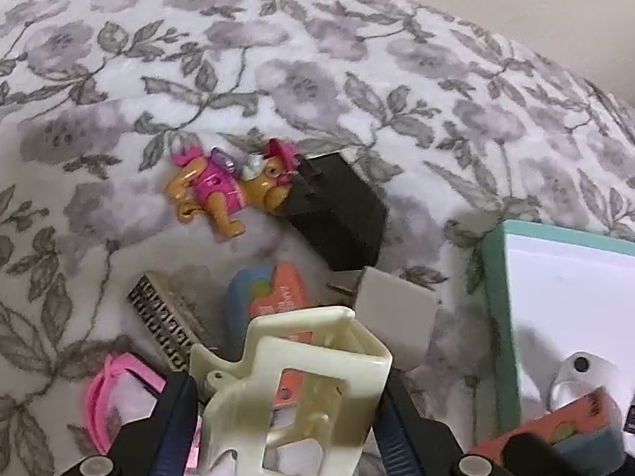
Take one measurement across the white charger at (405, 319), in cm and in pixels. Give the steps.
Real size ≈ 5.0 cm
Opposite edges: (364, 268), (428, 348)
Size in pixels = √((428 - 364)² + (348 - 268)²) = 102 px
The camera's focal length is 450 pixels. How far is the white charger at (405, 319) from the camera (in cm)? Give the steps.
Depth = focal length · real size / size in pixels = 450 · 5.0 / 102 = 22.1 cm
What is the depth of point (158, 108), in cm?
26.9
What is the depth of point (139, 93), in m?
0.28
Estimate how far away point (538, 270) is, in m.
0.26
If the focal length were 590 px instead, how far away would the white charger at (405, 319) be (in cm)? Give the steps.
Depth = focal length · real size / size in pixels = 590 · 5.0 / 102 = 28.9 cm
